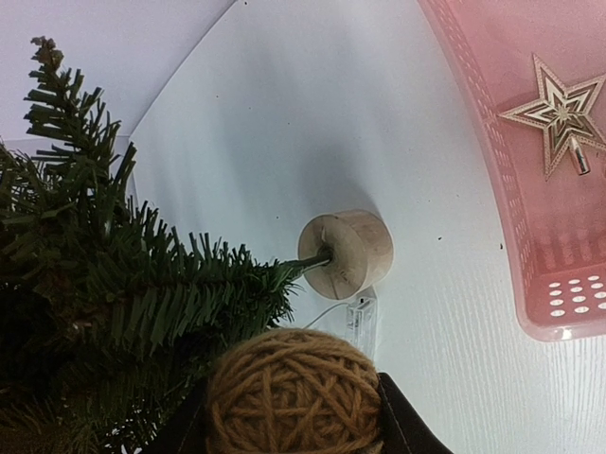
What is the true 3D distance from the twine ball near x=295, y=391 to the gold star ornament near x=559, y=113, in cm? The distance from the twine ball near x=295, y=391 to the gold star ornament near x=559, y=113 is 24.1 cm.
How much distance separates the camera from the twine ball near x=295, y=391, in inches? The twine ball near x=295, y=391 appears at a camera distance of 2.8 in.
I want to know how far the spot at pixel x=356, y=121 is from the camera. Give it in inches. Seen from the camera, the spot at pixel x=356, y=121 lies at a depth of 11.5 in.
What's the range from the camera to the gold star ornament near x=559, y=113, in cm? The camera sees the gold star ornament near x=559, y=113 at a depth of 16.8 cm.
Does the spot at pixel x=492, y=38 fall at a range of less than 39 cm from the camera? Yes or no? Yes
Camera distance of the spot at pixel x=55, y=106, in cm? The estimated depth of the spot at pixel x=55, y=106 from the camera is 8.0 cm.
